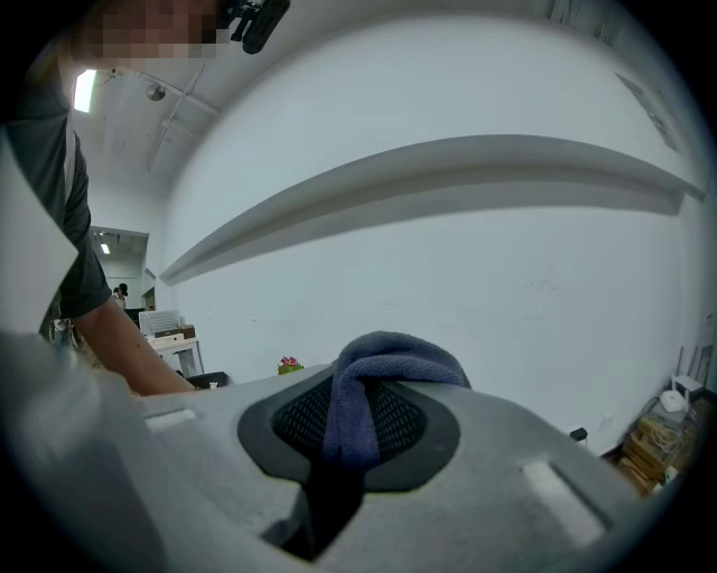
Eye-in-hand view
Prompt: Could you estimate how far point column 424, row 232 is from the camera? (Unit: centimeters) Round it.
Response: The camera is separated from point column 424, row 232 by 49 cm.

Prompt: The pink-flowered pot located at column 290, row 365 to point column 352, row 231, how far? (Unit: centimeters) Round it.
Response: The estimated distance from point column 352, row 231 to the pink-flowered pot located at column 290, row 365 is 53 cm.

Prompt: The pink-flowered pot located at column 290, row 365 and point column 353, row 172: which of them is farther from the lens?
Response: Measured from the camera, the farther of the pink-flowered pot located at column 290, row 365 and point column 353, row 172 is the pink-flowered pot located at column 290, row 365.

Prompt: Could you check if point column 393, row 215 is closer to the camera than 30 cm?
Response: No.

Prompt: Give the depth of point column 249, row 221 relative to the camera. (Unit: centimeters) Round it.
Response: From where the picture was taken, point column 249, row 221 is about 69 cm away.

Prompt: Quick one: depth of point column 352, row 231? (Unit: centimeters) Round it.
Response: Measured from the camera, point column 352, row 231 is 58 cm away.

Prompt: In this picture, how far from the camera is point column 236, row 166? (Unit: centimeters) Round it.
Response: As far as I can tell, point column 236, row 166 is 66 cm from the camera.

Prompt: Find the distance between point column 369, row 228 and the camera. (Unit: centimeters) Round it.
Response: In camera coordinates, point column 369, row 228 has a depth of 56 cm.

